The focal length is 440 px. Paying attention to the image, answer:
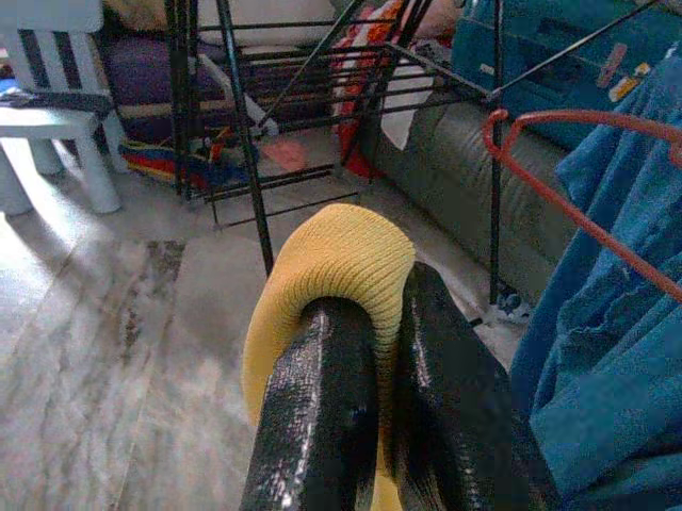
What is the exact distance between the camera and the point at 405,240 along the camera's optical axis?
0.272 ft

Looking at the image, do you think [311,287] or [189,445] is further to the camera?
[189,445]

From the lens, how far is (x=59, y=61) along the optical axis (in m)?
1.16

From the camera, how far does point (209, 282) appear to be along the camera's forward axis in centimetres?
106.1

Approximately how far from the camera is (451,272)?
1148mm

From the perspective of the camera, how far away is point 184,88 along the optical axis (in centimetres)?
87.5

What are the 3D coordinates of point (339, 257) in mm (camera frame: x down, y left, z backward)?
(1, 1, -74)

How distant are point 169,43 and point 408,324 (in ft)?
3.00

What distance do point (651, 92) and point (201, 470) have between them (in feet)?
2.68

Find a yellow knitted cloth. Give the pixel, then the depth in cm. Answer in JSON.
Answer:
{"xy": [329, 249], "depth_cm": 7.7}

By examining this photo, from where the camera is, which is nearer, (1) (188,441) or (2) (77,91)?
(1) (188,441)

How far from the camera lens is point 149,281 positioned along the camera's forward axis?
1.05 metres

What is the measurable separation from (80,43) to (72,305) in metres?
0.69

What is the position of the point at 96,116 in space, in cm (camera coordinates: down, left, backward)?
(-35.3, 63.7, -111.8)

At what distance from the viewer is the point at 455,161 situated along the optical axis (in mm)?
1072

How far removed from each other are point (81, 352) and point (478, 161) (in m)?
0.96

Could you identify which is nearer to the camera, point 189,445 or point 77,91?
point 189,445

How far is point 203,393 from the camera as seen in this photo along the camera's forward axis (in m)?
0.85
